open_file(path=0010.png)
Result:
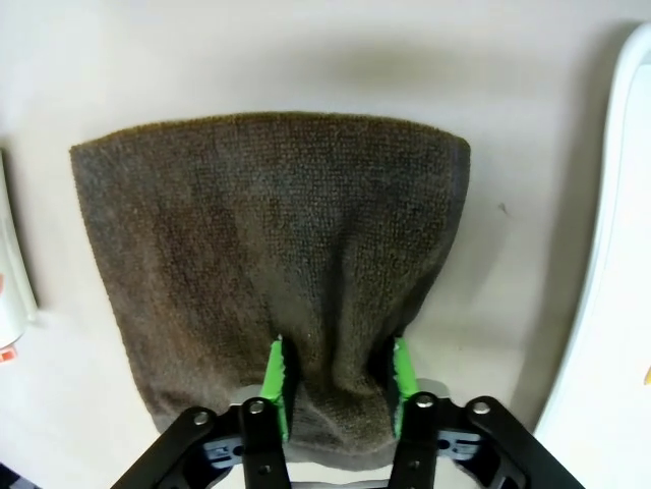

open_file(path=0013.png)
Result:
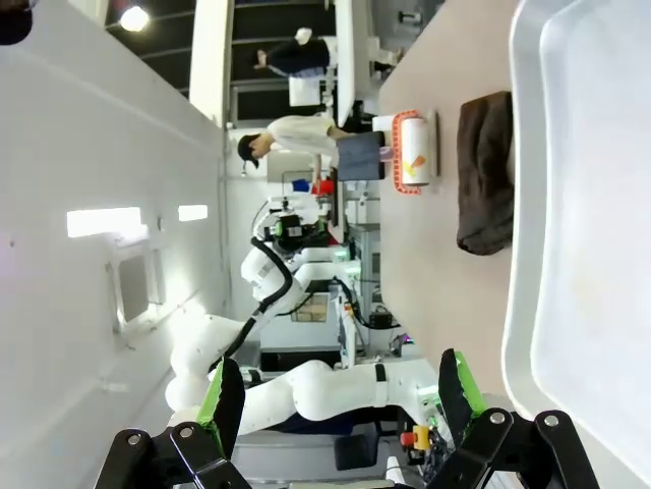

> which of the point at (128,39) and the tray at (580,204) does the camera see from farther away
For the point at (128,39) versus the tray at (580,204), the deeper object is the point at (128,39).
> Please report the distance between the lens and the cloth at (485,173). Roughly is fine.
Seen from the camera, the cloth at (485,173) lies at a depth of 36 cm.
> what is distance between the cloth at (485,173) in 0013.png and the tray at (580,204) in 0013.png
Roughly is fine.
The cloth at (485,173) in 0013.png and the tray at (580,204) in 0013.png are 14 cm apart.
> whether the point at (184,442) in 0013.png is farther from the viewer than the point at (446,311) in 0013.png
no
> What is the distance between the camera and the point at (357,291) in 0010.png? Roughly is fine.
The distance between the lens and the point at (357,291) in 0010.png is 13 cm.
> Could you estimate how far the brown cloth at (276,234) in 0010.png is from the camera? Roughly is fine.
The distance from the camera to the brown cloth at (276,234) in 0010.png is 13 cm.
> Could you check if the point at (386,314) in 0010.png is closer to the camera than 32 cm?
yes
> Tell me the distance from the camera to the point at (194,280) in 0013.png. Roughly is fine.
In camera coordinates, the point at (194,280) in 0013.png has a depth of 423 cm.
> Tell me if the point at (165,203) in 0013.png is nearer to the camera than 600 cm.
yes
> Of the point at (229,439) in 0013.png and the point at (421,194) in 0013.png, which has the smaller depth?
Between the point at (229,439) in 0013.png and the point at (421,194) in 0013.png, the lens is nearest to the point at (229,439) in 0013.png.
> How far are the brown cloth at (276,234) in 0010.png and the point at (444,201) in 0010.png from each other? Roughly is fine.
The distance separating the brown cloth at (276,234) in 0010.png and the point at (444,201) in 0010.png is roughly 6 cm.
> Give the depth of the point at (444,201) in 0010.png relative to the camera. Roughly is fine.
The estimated depth of the point at (444,201) in 0010.png from the camera is 12 cm.
